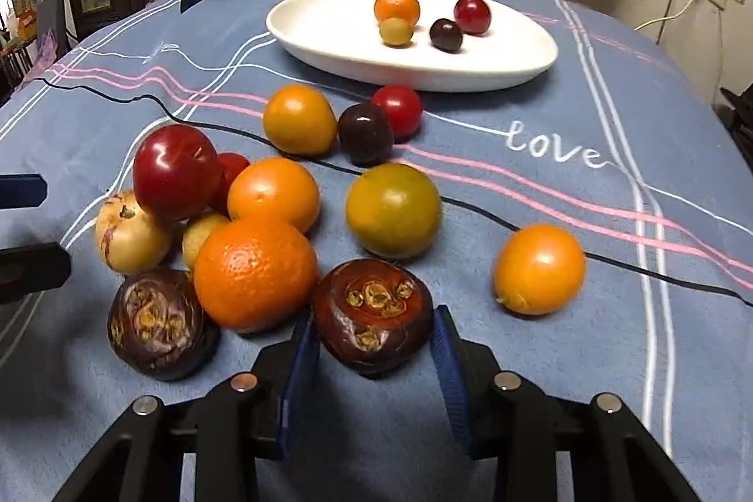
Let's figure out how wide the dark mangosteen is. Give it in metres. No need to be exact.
0.04 metres.
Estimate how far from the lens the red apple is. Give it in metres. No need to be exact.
0.11 metres.
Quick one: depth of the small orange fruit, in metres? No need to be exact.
0.12 metres.
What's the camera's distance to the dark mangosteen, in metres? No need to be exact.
0.11 metres.
